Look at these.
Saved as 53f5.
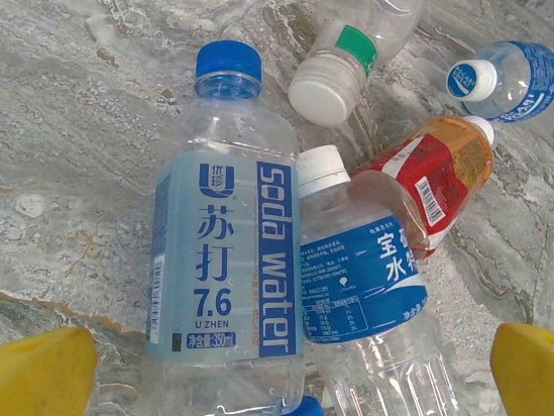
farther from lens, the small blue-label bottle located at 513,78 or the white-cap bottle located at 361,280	small blue-label bottle
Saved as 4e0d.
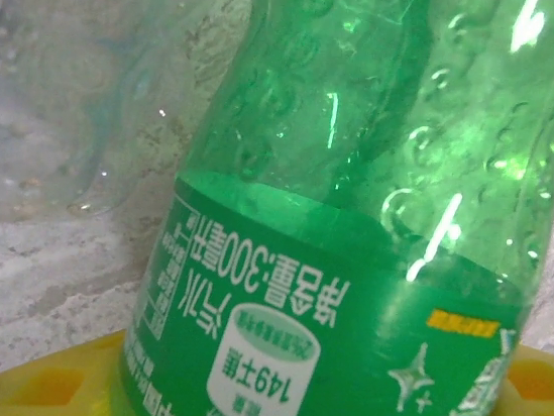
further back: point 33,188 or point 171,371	point 33,188
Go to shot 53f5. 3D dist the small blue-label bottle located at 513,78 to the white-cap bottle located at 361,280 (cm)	22.5
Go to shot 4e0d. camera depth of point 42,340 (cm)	9.8
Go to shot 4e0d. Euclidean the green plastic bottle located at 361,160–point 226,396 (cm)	3.7
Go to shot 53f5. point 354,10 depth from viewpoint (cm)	23.2
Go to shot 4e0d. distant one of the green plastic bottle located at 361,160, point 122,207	point 122,207
